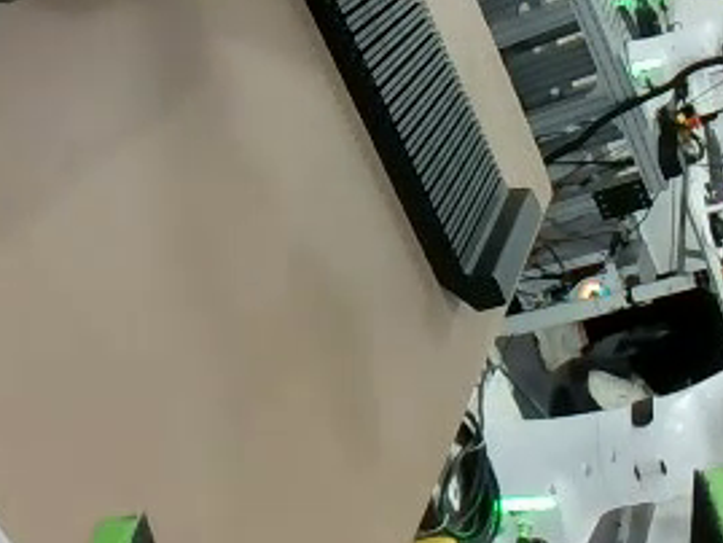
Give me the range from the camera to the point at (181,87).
56.6 centimeters
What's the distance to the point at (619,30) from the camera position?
260.5 centimeters
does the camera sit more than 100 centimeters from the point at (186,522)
no
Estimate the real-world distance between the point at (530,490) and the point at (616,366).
231.7 centimeters
